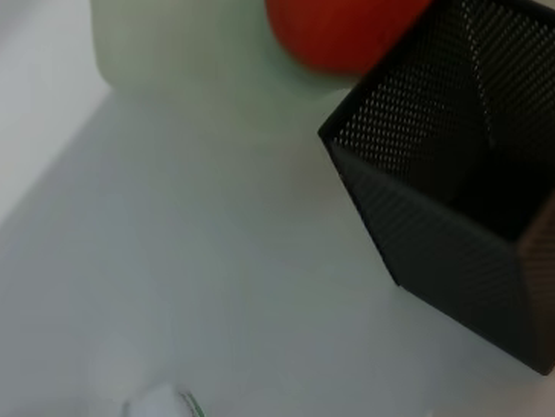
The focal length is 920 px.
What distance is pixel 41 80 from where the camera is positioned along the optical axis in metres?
0.488

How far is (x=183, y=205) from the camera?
422 mm

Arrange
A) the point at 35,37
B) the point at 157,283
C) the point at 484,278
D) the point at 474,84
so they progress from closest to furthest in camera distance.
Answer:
1. the point at 484,278
2. the point at 474,84
3. the point at 157,283
4. the point at 35,37

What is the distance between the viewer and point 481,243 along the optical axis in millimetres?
261

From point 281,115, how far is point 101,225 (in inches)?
3.76

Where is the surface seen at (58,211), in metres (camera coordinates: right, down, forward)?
(-0.100, 0.002, 0.440)

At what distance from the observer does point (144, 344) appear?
390 mm

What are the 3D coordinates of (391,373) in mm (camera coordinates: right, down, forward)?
(43, 63, 350)

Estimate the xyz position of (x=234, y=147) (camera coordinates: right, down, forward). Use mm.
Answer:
(-20, -28, 431)

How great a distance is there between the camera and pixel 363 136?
29.9 cm

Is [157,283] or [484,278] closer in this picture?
[484,278]

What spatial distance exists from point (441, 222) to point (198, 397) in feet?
0.481

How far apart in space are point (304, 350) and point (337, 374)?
1.8cm

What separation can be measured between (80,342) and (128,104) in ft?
0.412

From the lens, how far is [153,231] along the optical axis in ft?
1.376

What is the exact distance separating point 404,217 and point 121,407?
15.7cm

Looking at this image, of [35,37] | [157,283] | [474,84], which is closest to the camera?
[474,84]

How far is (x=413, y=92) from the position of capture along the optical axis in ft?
1.013

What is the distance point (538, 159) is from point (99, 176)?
0.206m

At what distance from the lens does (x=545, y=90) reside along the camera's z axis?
1.016ft

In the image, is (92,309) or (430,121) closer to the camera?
(430,121)

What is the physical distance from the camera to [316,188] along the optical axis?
0.406 meters
